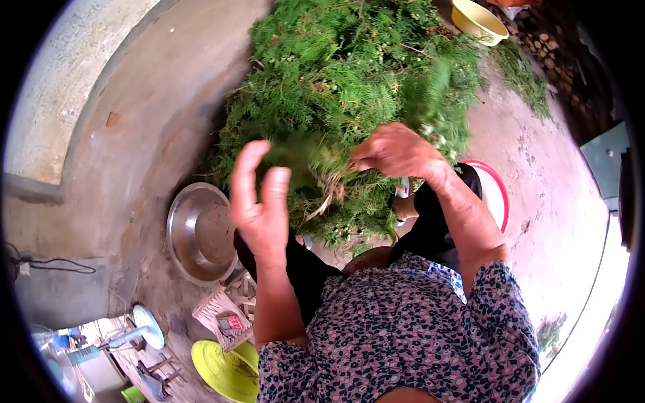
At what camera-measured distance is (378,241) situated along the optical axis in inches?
31.82

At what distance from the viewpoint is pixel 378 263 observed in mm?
518

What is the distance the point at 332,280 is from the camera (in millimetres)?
475

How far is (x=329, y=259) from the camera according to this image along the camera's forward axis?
84.4 cm

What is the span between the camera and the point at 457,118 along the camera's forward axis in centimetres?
76.4

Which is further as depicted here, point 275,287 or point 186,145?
point 186,145

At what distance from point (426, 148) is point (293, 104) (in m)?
0.39

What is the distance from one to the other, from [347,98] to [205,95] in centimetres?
64.0

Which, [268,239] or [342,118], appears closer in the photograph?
[268,239]

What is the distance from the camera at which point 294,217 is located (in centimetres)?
65.7

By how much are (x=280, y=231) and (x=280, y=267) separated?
53 mm

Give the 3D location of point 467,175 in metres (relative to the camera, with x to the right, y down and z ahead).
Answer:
(0.317, -0.055, 0.370)

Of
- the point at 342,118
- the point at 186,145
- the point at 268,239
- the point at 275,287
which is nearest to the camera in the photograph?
the point at 268,239

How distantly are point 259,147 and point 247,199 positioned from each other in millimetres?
64

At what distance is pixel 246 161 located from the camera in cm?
21.3

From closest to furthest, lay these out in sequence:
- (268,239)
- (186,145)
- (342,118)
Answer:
(268,239), (342,118), (186,145)

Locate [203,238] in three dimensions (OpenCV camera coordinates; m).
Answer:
(-0.626, 0.194, 0.953)

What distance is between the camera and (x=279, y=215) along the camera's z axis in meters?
0.23

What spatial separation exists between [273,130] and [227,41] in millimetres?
528

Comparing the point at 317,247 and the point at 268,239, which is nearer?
the point at 268,239

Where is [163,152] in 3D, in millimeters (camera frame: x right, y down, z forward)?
(-747, -230, 745)

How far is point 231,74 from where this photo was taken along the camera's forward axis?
75.9 cm

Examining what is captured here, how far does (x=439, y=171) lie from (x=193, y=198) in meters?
1.07
